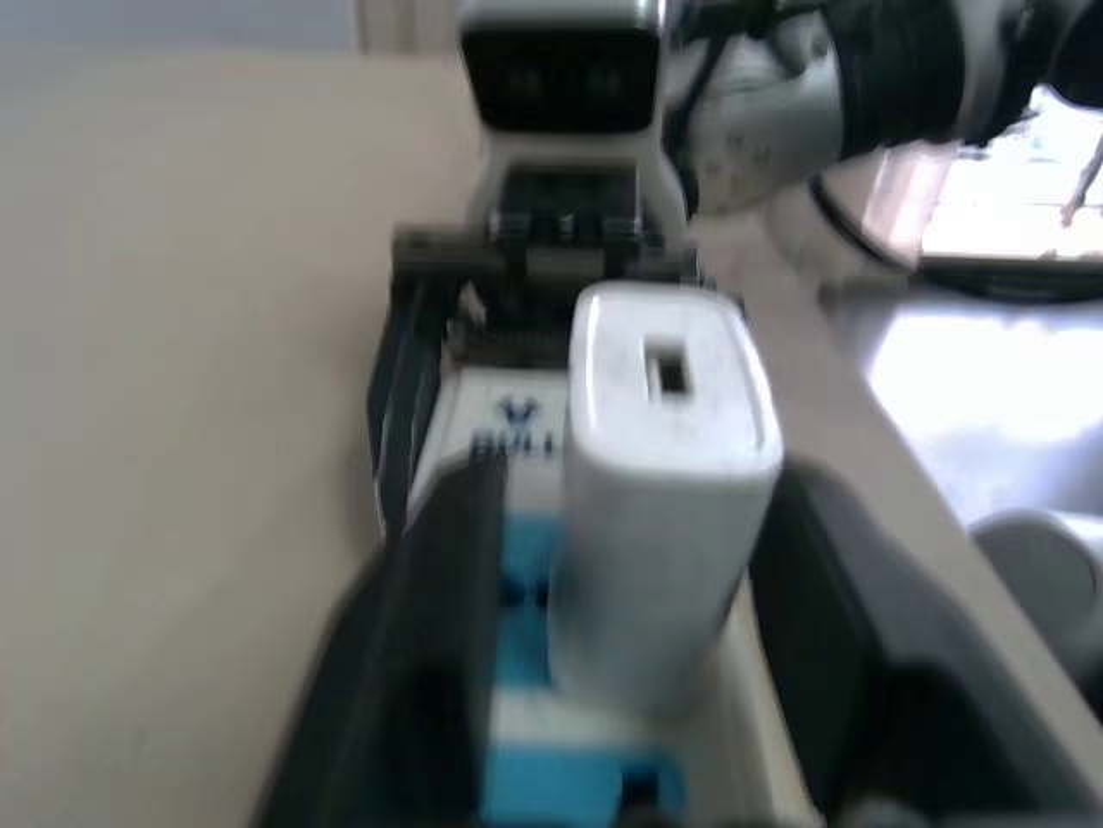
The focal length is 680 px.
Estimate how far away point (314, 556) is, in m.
0.16
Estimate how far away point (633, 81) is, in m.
0.15
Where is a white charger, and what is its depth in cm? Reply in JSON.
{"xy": [673, 464], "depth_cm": 7.6}
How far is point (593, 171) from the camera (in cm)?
16.9
